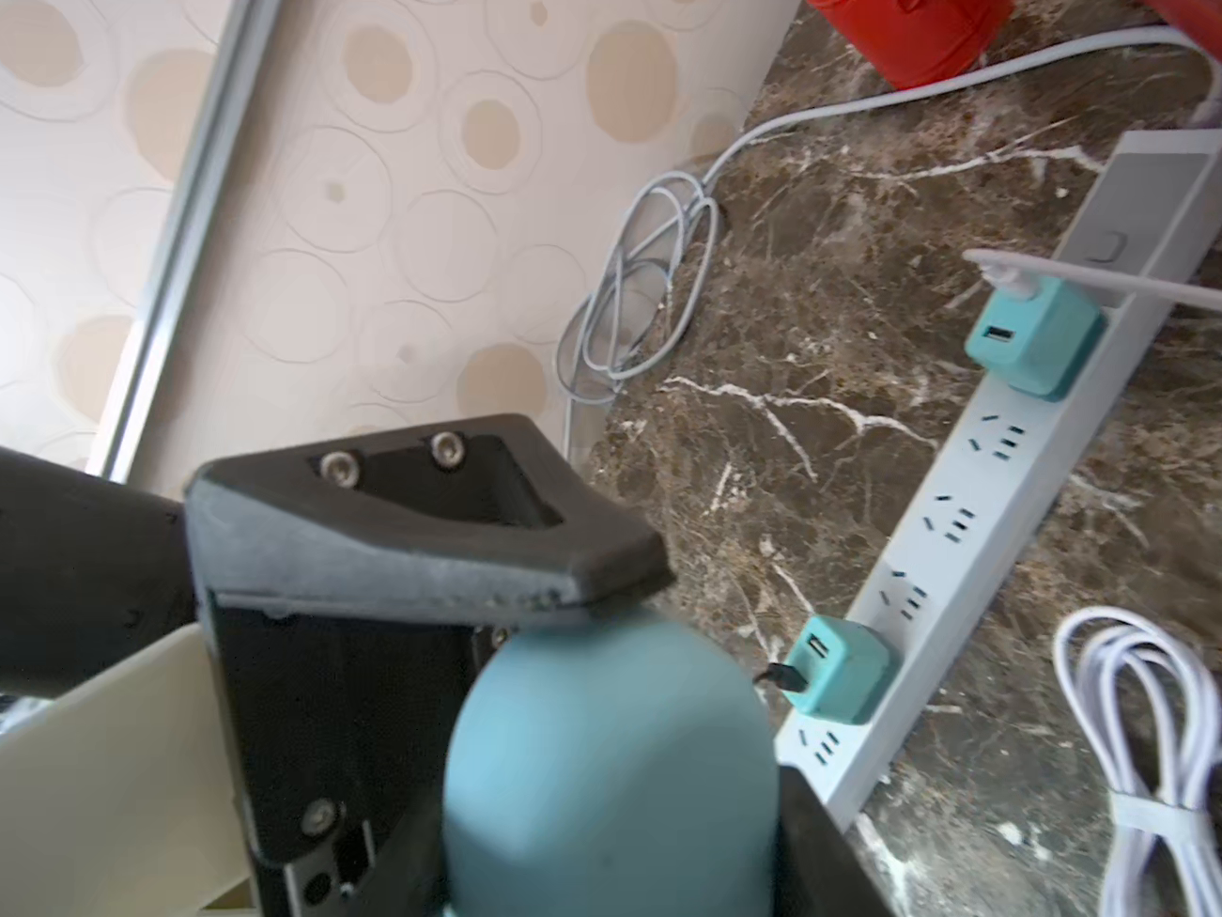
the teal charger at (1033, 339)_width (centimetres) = 4.9
